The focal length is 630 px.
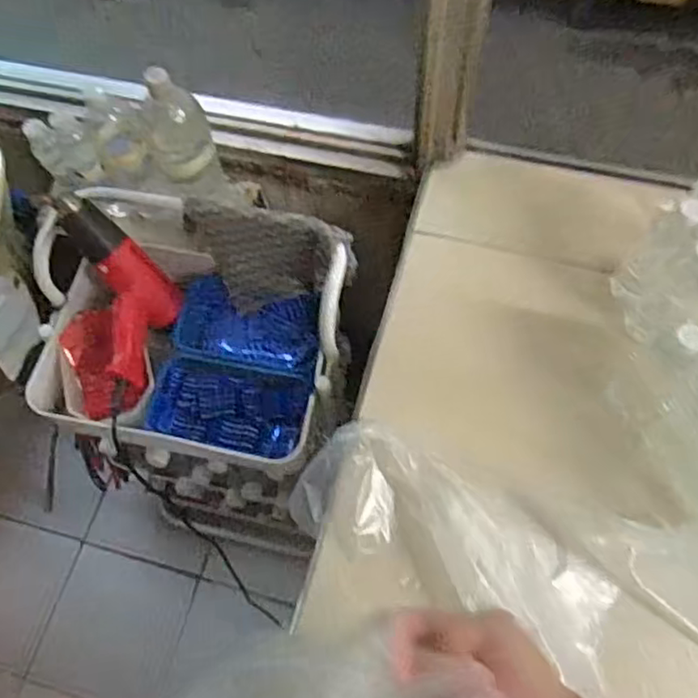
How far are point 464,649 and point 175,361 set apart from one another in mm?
666

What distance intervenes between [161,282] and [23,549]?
94.9 centimetres

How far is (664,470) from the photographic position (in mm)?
733

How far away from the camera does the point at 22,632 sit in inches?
57.75

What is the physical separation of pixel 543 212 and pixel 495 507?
0.486m

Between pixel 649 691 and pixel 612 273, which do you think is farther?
pixel 612 273

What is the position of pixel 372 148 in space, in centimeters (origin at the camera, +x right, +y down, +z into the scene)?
(3.9, -34.3, 107.0)

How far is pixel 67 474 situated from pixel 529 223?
122.3 centimetres

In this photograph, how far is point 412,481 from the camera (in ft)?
2.267

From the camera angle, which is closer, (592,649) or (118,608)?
(592,649)

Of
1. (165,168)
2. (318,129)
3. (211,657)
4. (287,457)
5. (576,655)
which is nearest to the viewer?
(576,655)

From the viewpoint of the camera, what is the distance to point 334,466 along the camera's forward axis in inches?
28.62

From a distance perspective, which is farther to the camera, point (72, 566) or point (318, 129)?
point (72, 566)

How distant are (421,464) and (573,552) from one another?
197 millimetres

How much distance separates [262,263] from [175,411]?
0.252 m

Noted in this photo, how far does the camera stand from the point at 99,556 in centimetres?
151.6

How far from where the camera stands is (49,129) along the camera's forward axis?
91.3 centimetres

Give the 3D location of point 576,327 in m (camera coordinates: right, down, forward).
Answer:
(0.294, -0.028, 0.811)

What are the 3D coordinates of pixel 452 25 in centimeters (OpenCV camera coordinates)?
(12.5, -39.2, 75.7)

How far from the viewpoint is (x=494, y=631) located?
1.261ft

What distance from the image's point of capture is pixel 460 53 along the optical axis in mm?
805

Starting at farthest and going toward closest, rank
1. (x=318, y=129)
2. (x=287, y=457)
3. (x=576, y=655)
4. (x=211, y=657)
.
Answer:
(x=211, y=657) → (x=318, y=129) → (x=287, y=457) → (x=576, y=655)

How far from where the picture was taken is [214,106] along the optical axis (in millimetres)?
1025
